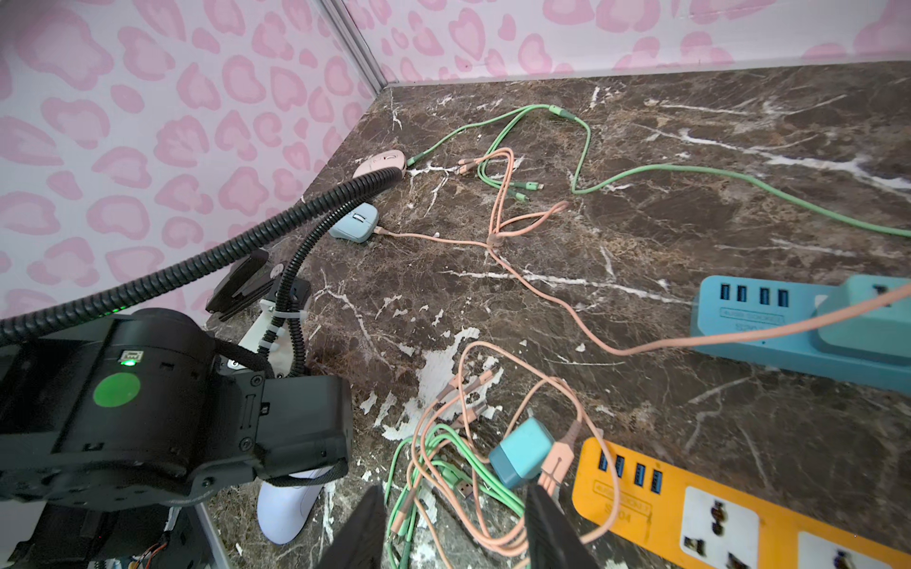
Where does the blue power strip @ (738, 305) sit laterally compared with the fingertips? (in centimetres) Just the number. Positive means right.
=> 20.5
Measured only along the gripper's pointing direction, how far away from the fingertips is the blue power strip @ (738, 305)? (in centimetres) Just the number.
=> 13.8
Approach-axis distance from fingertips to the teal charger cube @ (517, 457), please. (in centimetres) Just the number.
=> 9.5
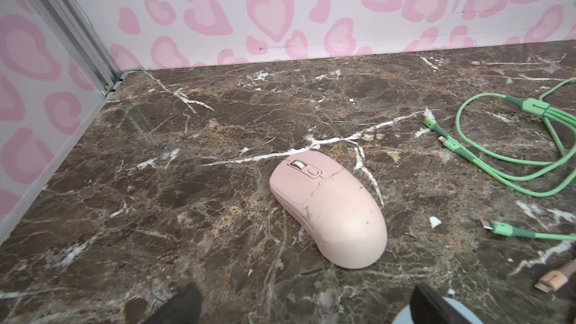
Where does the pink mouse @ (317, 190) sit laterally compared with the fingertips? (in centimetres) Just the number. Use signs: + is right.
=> 0.9
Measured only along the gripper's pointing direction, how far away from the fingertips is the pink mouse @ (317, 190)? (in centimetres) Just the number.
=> 8.0
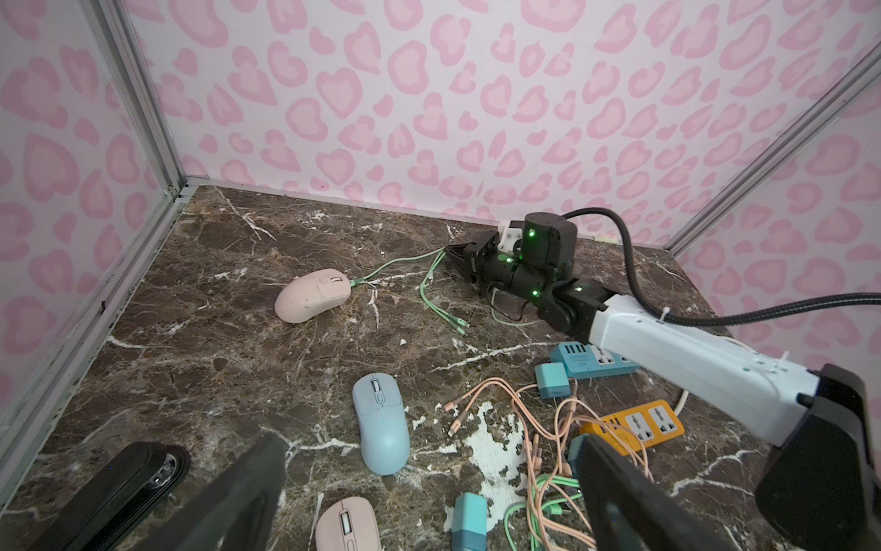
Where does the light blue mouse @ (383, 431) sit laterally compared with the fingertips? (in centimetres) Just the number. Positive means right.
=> -5.4
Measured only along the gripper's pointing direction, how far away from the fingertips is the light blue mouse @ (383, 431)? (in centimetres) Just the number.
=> 17.9
